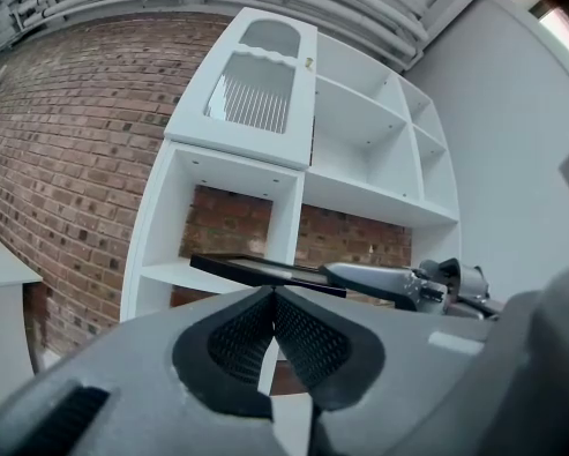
Of the surface at (330, 315) and the surface at (356, 178), the one in front from the camera's view is the surface at (330, 315).
The real-world distance between the surface at (122, 173) and the surface at (358, 97) is approximately 87.0 cm.
The camera sees the surface at (141, 185) at a depth of 50.1 cm.
In this photo, of the surface at (122, 173) and the surface at (339, 273), the more distant one is the surface at (122, 173).
A string stretched from the surface at (141, 185) to the surface at (356, 178) would measure 83.7 cm.
Measured from the camera, the surface at (384, 90) is 58.9 cm away.
